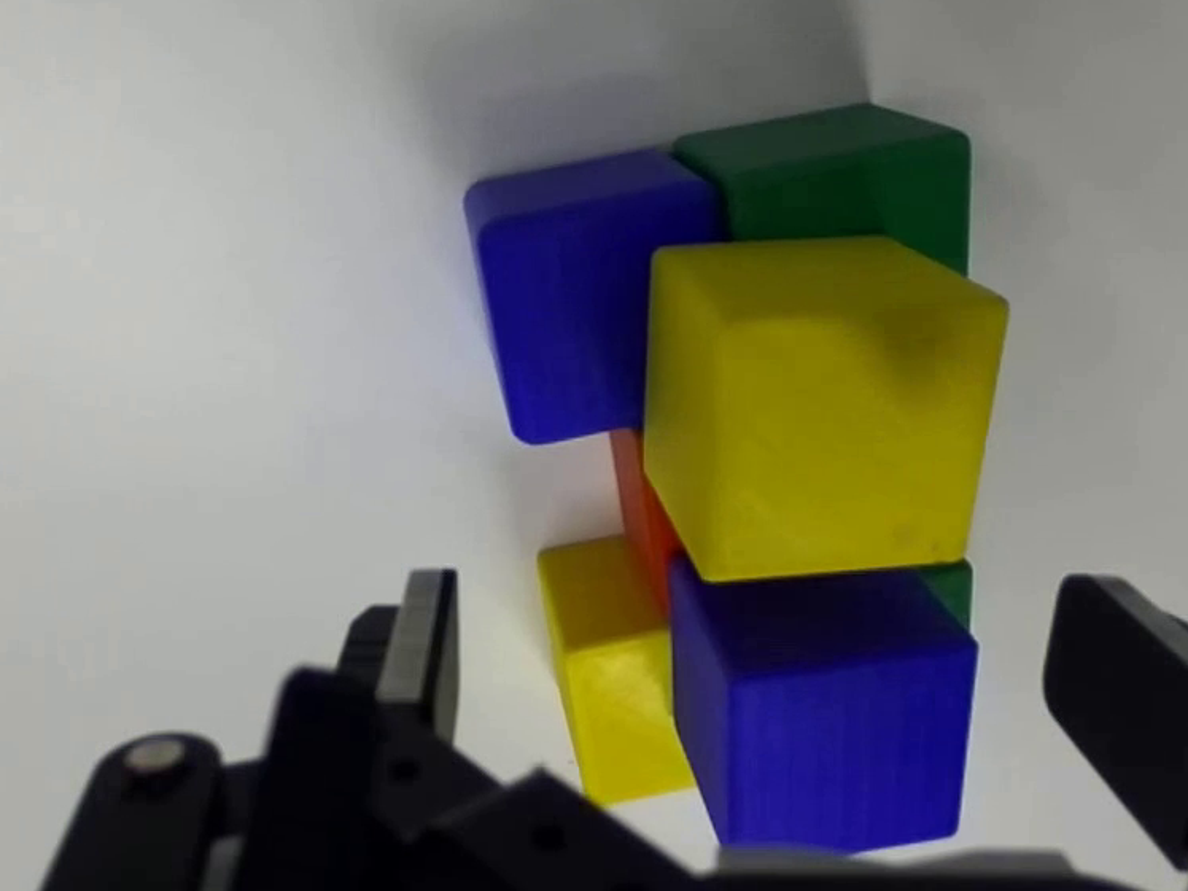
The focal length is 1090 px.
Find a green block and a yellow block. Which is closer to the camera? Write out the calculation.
Green block: pixel (853, 169), depth ≈ 21.7 cm
Yellow block: pixel (826, 336), depth ≈ 17.5 cm
Compare the depths: 17.5 < 21.7
Answer: yellow block
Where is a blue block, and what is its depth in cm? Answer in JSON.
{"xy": [571, 225], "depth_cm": 21.3}
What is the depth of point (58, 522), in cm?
28.1
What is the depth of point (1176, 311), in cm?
29.6
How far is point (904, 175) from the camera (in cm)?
21.9
